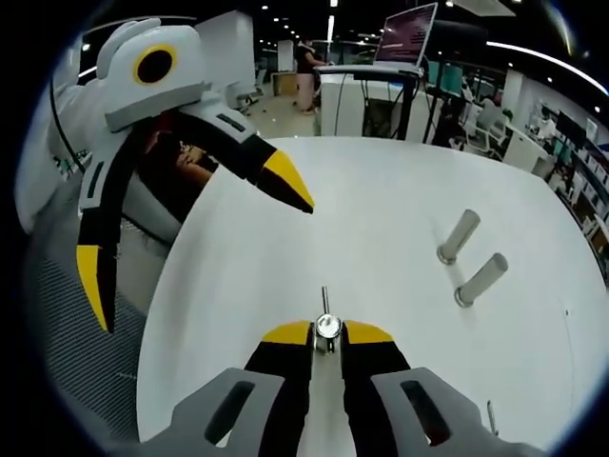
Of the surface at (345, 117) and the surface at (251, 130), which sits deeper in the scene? surface at (345, 117)
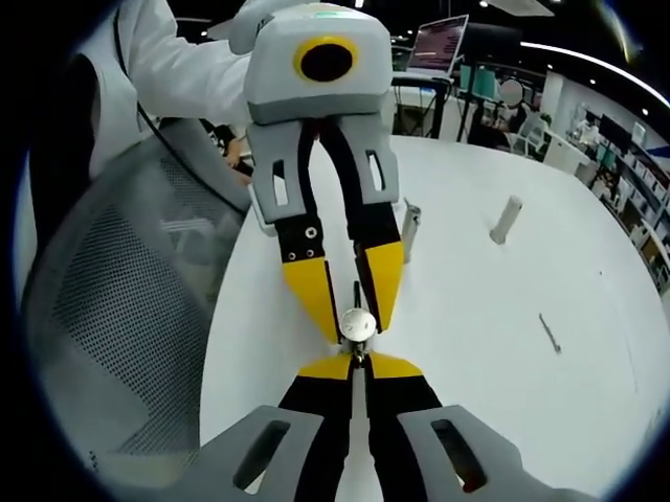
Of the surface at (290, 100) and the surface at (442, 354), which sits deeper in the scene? surface at (442, 354)
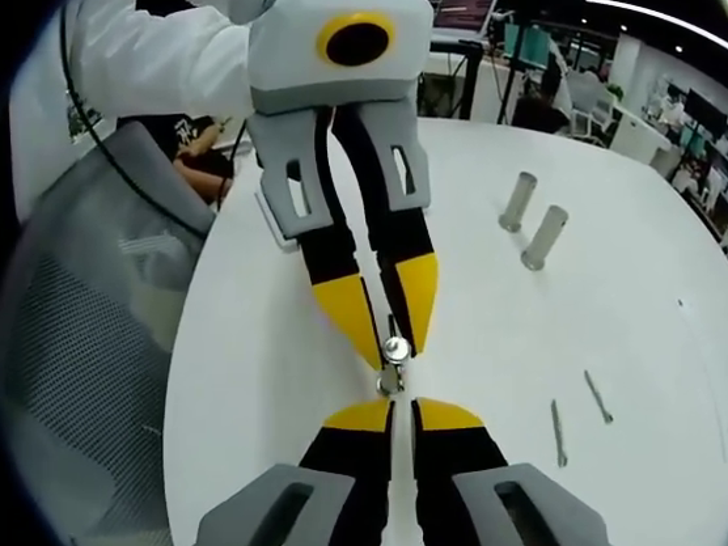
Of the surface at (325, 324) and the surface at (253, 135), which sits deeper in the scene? surface at (325, 324)
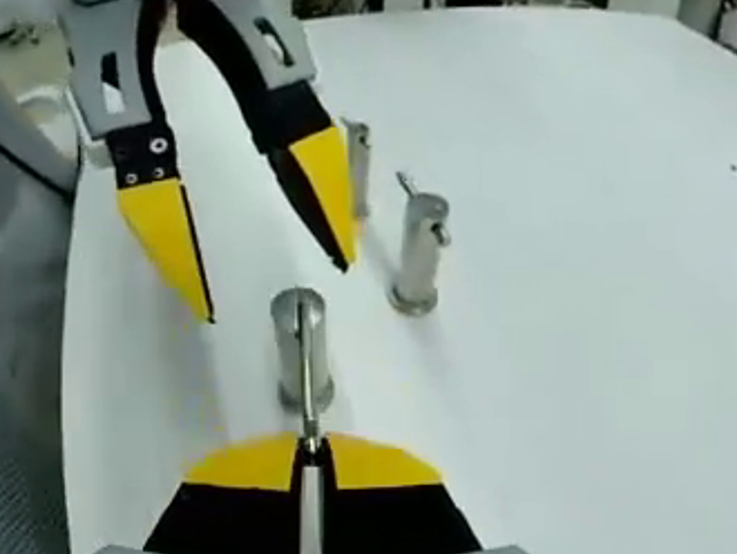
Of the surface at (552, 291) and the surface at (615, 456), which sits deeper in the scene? surface at (552, 291)
